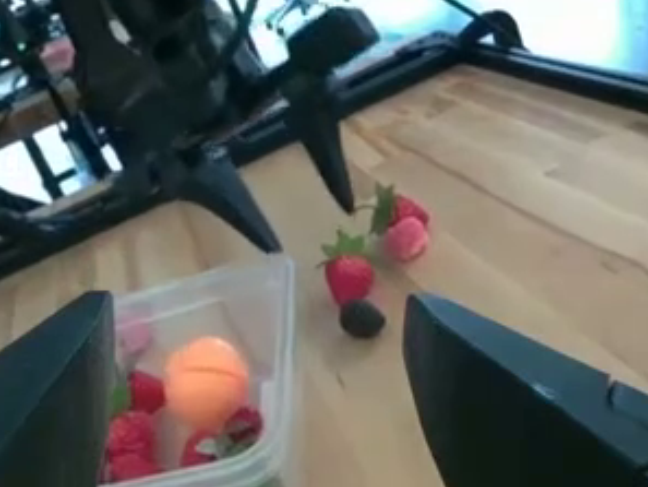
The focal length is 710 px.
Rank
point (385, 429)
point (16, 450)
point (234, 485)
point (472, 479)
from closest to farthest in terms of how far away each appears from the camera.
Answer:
point (16, 450)
point (472, 479)
point (234, 485)
point (385, 429)

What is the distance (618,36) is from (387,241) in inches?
126.68

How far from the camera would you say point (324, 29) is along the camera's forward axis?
1.232 feet

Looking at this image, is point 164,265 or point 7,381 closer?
point 7,381

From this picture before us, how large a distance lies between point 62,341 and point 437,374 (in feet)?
0.161

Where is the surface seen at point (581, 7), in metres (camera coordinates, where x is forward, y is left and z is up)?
(3.832, -1.308, 1.223)

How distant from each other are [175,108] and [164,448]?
0.194 metres

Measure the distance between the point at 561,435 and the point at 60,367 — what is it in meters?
0.052

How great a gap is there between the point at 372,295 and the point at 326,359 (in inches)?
2.47

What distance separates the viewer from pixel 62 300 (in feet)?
2.114

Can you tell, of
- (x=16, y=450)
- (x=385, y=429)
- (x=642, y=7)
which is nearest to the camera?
(x=16, y=450)

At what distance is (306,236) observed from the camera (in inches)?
23.43

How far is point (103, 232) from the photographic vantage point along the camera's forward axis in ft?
2.485

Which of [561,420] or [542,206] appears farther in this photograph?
[542,206]

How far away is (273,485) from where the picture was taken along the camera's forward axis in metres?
0.305

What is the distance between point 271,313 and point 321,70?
0.506 feet

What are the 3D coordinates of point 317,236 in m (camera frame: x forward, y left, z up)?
(0.590, 0.008, 0.006)

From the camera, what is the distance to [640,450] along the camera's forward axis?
6.7cm

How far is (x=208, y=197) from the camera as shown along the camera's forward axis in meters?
0.424

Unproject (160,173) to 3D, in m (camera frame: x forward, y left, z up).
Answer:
(0.417, 0.099, 0.042)

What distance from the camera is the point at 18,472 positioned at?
0.063 meters

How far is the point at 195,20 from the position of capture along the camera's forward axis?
37.4cm
